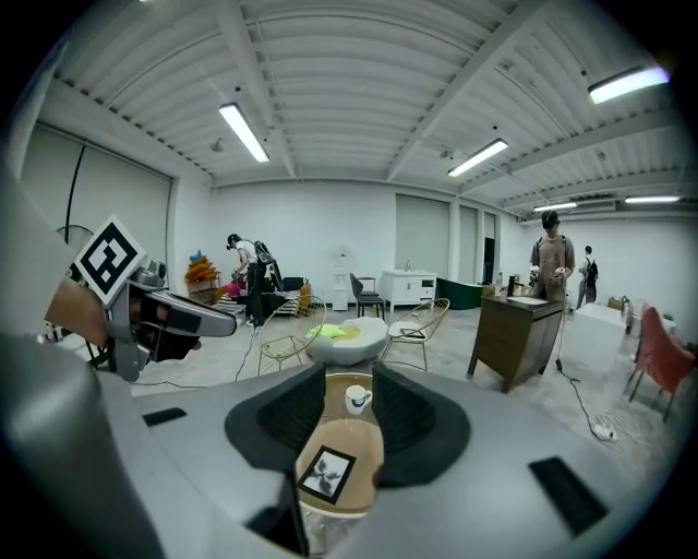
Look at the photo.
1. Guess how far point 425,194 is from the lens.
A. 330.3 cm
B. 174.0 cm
A.
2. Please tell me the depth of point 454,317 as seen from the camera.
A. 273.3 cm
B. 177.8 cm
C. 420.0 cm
A.
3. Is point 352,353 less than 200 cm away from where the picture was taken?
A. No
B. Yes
B.
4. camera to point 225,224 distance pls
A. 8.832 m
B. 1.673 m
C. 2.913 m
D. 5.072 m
C.
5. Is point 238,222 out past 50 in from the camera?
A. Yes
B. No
A.
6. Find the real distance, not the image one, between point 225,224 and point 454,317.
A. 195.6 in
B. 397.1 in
A.
